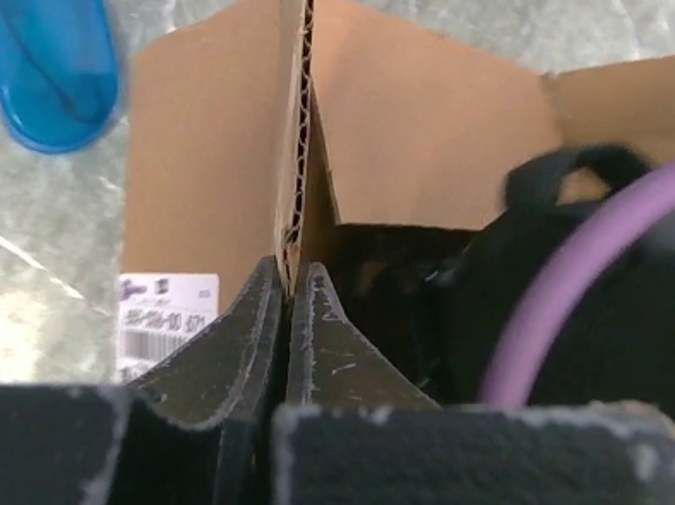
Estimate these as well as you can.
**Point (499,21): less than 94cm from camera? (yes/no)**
Yes.

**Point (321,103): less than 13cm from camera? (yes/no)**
No.

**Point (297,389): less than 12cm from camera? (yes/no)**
Yes.

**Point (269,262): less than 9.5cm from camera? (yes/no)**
No.

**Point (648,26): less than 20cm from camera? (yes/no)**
No.

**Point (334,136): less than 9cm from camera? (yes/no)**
No.

